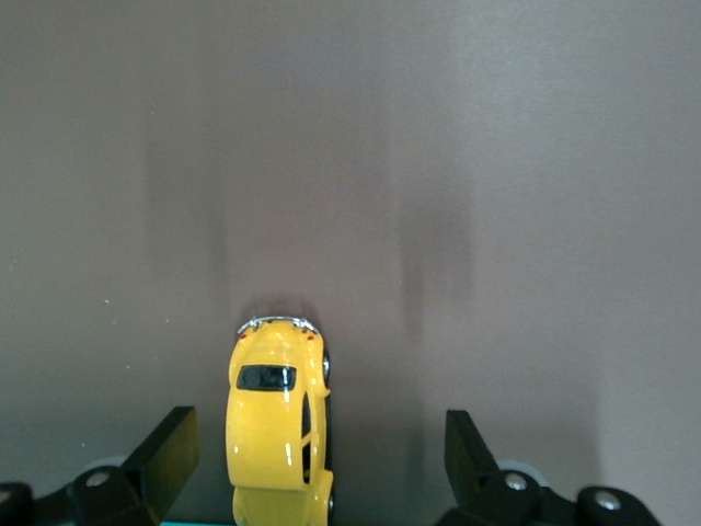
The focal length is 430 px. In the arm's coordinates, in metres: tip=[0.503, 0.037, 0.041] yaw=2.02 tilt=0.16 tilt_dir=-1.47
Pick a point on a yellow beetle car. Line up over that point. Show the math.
Yellow beetle car: at (278, 448)
Spot straight below the gripper: (344, 378)
Gap right in the image ≈ -0.023 m
Gap up in the image ≈ -0.019 m
Image right, in the arm's axes = (cos(yaw), sin(yaw)) = (cos(2.02), sin(2.02)) = (-0.434, 0.901)
Image up, in the arm's axes = (-sin(yaw), cos(yaw)) = (-0.901, -0.434)
Move = gap right · image right + gap up · image up = -0.023 · (-0.434, 0.901) + (-0.019) · (-0.901, -0.434) = (0.027, -0.012) m
Target = tip + move = (0.503, 0.037) + (0.027, -0.012) = (0.530, 0.025) m
Length of the move = √(0.027² + (-0.012)²) = 0.030 m
Lined up already (within 0.02 m)? 0.030 ≥ 0.02, so no
